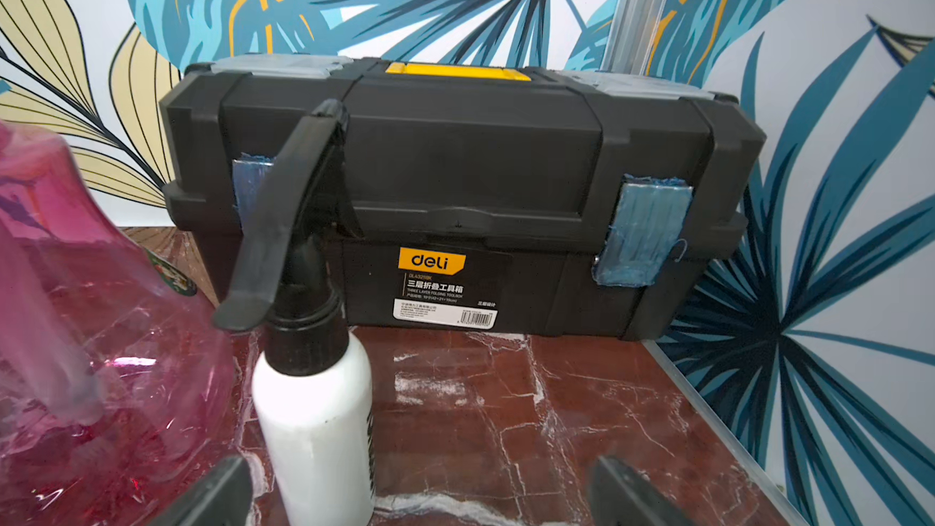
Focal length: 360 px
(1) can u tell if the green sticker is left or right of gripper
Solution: left
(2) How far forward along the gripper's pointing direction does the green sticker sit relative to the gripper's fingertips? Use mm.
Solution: about 97 mm
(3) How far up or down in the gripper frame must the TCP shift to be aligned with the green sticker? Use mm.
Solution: up: 2 mm
